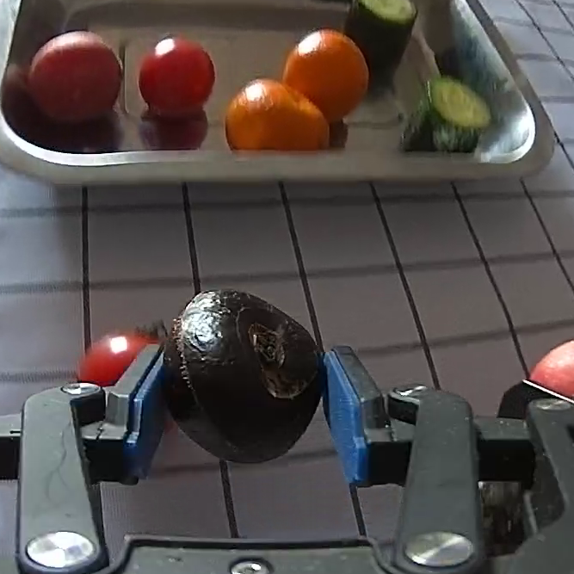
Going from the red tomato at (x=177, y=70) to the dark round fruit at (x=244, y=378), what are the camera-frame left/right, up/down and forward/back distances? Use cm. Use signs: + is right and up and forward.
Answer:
(3.0, -9.3, -13.7)
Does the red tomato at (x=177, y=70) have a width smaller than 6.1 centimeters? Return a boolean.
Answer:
True
